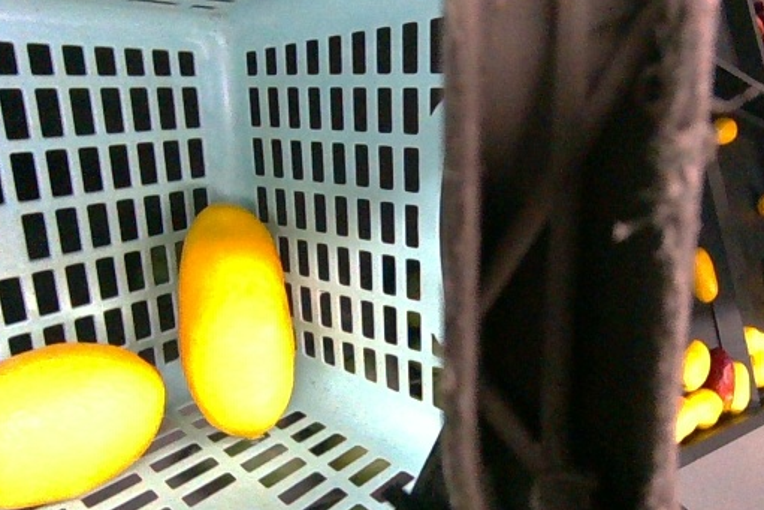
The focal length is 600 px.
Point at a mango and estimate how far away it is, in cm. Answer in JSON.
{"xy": [235, 319], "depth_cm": 27.5}
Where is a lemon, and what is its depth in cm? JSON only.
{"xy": [60, 422], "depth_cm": 23.4}
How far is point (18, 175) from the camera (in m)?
0.26
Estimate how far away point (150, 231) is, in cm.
30.2
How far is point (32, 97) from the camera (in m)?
0.25
